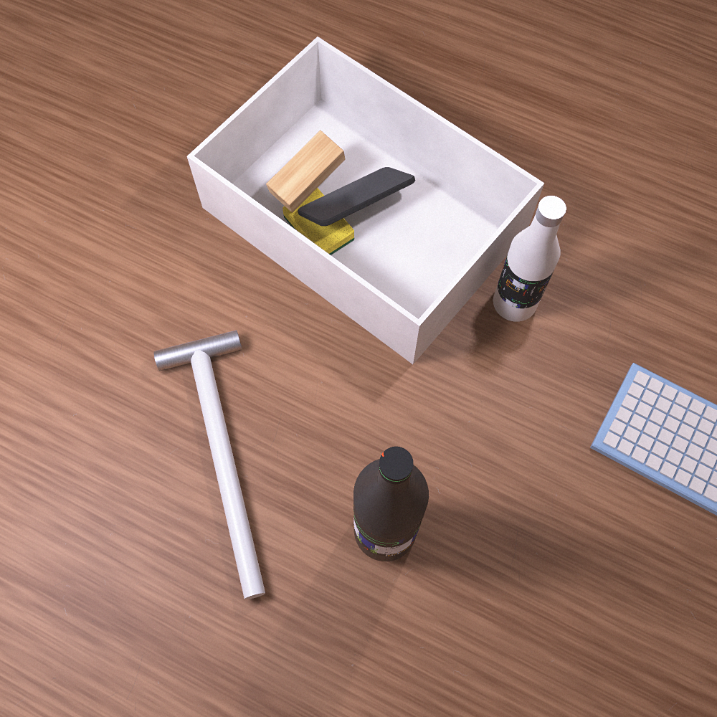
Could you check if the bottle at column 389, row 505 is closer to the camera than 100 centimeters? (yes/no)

Yes.

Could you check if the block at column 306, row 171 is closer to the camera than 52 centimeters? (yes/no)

No.

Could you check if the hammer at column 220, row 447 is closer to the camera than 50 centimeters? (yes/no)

No.

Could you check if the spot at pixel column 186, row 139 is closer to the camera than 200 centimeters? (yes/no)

Yes.

